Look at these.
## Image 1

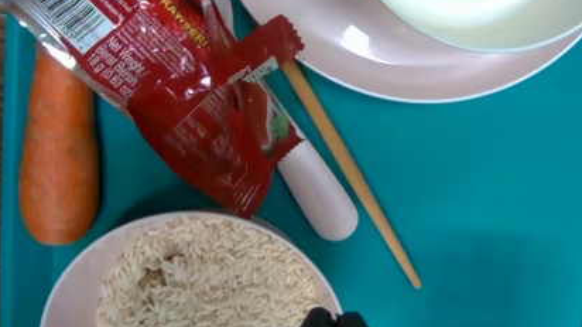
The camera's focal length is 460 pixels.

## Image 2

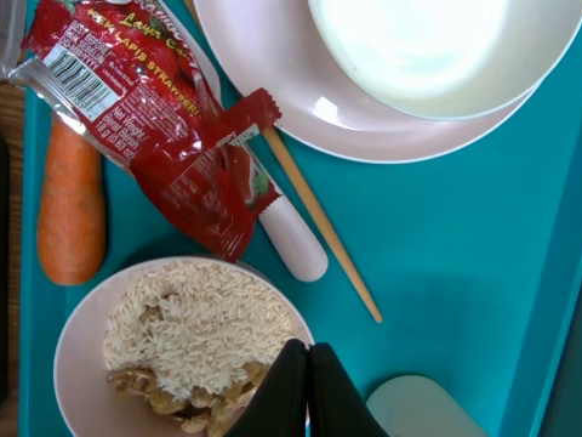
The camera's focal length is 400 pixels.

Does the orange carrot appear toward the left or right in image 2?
left
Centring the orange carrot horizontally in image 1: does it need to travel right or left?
right
